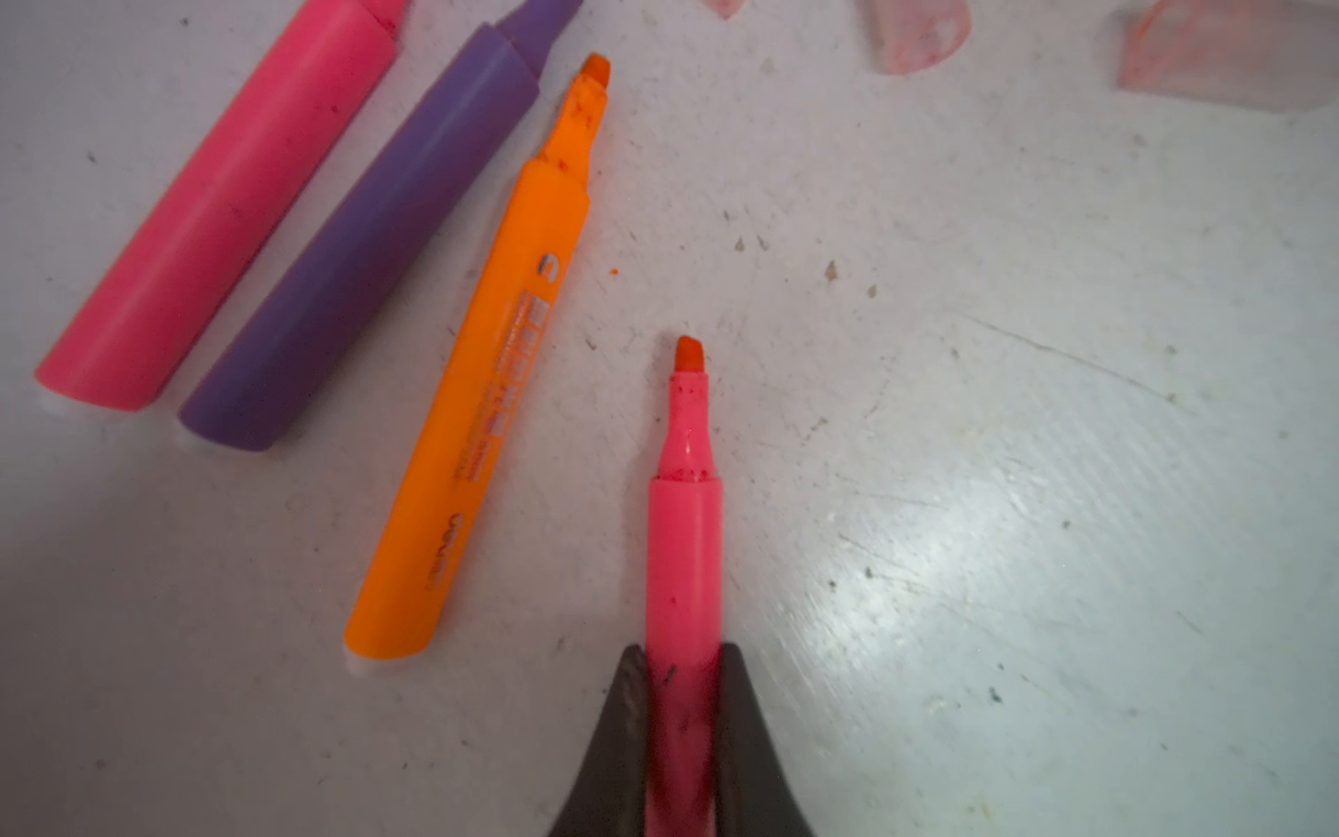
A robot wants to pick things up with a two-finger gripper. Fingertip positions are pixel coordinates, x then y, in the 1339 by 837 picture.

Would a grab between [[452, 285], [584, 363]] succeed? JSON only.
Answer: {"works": true}

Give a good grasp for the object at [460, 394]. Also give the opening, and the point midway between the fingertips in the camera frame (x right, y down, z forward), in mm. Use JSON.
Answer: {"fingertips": [[430, 316], [589, 383]], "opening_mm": 37, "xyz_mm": [-35, -12, 98]}

